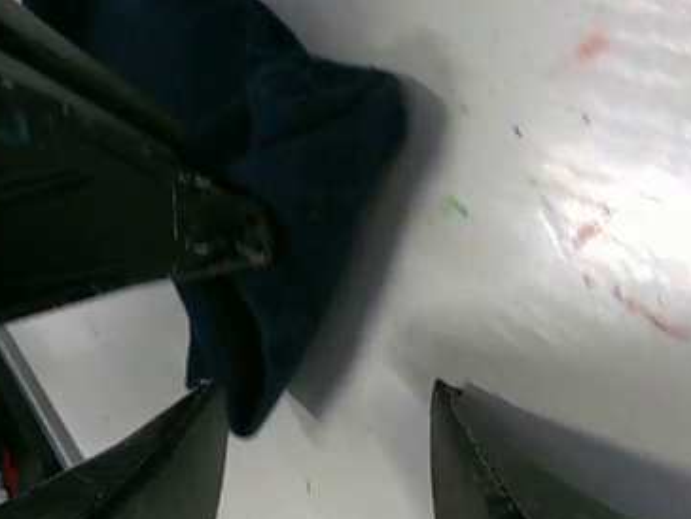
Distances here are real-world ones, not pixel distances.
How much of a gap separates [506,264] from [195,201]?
6.0 centimetres

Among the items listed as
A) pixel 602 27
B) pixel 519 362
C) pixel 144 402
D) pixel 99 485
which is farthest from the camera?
pixel 144 402

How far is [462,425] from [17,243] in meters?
0.094

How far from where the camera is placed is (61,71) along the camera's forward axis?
14.7 centimetres

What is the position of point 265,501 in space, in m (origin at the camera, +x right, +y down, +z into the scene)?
(-0.024, 0.072, 0.218)

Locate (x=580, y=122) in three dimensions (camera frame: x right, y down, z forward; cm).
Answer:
(3.7, -2.1, 11.7)

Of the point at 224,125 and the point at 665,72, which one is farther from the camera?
the point at 224,125

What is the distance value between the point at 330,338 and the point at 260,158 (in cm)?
5.3

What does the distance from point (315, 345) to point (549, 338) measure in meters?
0.073

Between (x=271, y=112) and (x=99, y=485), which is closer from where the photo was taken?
(x=99, y=485)

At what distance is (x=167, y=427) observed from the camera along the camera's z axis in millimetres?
116

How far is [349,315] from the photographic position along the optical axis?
17.3 cm

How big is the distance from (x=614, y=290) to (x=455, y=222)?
3.6 cm

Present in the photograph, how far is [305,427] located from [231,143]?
8.1 centimetres

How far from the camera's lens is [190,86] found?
7.74 inches

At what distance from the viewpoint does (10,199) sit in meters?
0.144

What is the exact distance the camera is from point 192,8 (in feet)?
0.620

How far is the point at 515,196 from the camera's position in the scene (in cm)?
12.9

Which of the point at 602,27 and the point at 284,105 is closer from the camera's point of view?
the point at 602,27

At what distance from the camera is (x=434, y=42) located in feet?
0.461

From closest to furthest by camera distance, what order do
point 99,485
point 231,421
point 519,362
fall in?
point 99,485, point 519,362, point 231,421

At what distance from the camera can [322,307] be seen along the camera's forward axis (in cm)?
16.4

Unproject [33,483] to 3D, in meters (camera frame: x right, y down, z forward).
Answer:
(-0.180, 0.130, 0.422)
